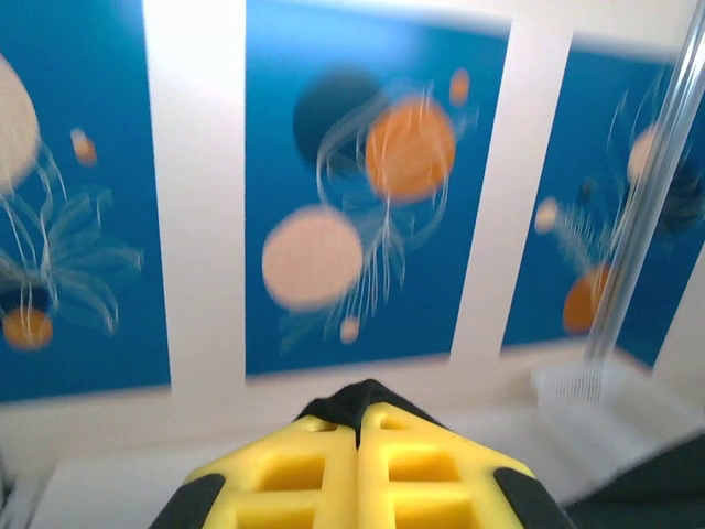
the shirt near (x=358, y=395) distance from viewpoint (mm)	92
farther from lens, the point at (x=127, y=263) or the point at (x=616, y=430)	point at (x=616, y=430)
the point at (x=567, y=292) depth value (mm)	938
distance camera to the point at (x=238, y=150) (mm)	627
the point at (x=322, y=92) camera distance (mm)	633
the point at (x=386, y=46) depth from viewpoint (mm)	637
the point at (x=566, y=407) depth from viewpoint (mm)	872
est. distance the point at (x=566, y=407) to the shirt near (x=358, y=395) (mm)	930
